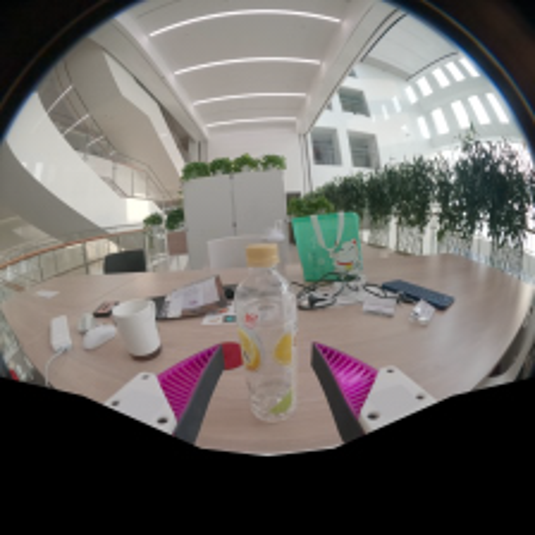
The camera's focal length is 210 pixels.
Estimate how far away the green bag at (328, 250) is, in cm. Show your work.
True size ≈ 20.4 cm
Edge pixels: (324, 216), (331, 271)
Size in the image = √((331 − 324)² + (271 − 216)²) = 55 px
Distance = focal length × true size ÷ size in the image = 210 × 20.4 ÷ 55 = 77.9 cm
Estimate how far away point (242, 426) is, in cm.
20.9
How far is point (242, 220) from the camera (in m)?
3.094
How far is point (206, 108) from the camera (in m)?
5.676
